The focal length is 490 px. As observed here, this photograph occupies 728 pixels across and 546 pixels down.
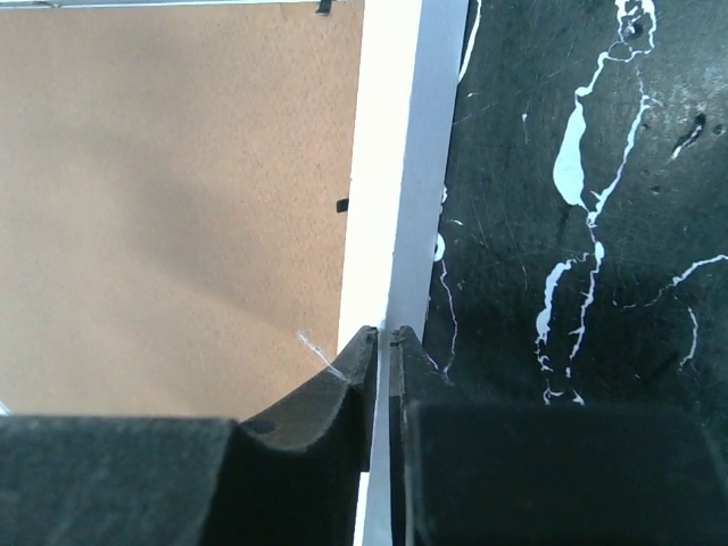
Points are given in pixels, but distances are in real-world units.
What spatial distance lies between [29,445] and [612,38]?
0.139 meters

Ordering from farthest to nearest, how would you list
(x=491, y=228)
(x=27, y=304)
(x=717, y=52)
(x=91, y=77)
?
(x=27, y=304) → (x=91, y=77) → (x=491, y=228) → (x=717, y=52)

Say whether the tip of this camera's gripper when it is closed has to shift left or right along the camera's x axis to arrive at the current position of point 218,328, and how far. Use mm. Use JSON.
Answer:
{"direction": "left", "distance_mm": 69}

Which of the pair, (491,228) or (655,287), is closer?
(655,287)

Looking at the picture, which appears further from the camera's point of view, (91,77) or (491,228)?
(91,77)

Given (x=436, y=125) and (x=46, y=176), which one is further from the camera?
(x=46, y=176)

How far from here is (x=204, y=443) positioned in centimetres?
3.8

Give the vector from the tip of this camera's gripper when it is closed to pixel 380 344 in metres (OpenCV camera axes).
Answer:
(0.000, 0.003, 0.002)

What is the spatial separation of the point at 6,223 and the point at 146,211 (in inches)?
7.23

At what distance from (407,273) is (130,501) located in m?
0.126

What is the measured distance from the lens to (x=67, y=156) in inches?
11.05

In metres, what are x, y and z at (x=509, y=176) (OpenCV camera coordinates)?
(0.043, -0.029, 0.143)

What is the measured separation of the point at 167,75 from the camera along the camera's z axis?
207mm

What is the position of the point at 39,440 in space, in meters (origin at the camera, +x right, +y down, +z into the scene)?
(-0.021, 0.011, 0.034)

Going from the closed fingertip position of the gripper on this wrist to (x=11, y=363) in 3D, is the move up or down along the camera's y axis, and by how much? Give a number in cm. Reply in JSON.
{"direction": "down", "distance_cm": 5.3}

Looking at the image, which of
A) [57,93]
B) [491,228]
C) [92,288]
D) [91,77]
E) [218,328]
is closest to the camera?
[491,228]

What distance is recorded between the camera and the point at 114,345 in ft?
0.967

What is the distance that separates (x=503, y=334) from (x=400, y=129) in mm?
71

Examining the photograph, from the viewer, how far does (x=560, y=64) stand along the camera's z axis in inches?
5.05

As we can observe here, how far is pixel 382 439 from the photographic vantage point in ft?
0.516

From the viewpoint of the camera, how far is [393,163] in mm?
138

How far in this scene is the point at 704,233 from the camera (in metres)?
0.114

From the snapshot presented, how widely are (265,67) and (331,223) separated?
5.8cm

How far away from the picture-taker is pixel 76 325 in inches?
12.69

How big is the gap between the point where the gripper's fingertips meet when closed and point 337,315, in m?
0.030

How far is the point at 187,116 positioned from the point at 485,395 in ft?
0.518

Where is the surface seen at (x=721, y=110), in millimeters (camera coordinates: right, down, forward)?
(83, -38, 107)
